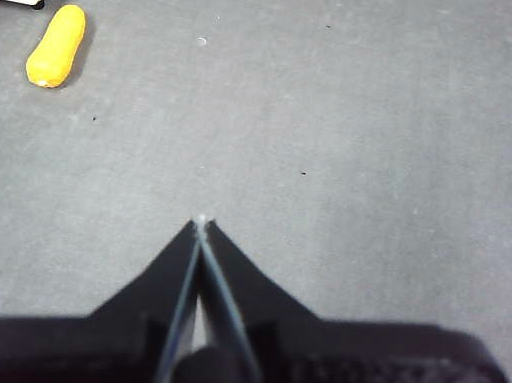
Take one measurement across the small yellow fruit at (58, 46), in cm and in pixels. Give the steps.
Actual size ≈ 4.1 cm
Edge pixels: (42, 38), (74, 54)
Size in pixels = √((74 - 42)² + (54 - 38)²) = 36 px
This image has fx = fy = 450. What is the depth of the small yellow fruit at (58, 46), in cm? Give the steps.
Distance from the camera = focal length × actual size / size in pixels = 450 × 4.1 / 36 = 51.2 cm
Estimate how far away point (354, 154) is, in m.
0.518
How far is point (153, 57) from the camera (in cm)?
57.7
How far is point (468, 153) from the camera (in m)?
0.527
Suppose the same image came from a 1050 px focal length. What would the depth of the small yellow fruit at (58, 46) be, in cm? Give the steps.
Distance from the camera = focal length × actual size / size in pixels = 1050 × 4.1 / 36 = 119.6 cm
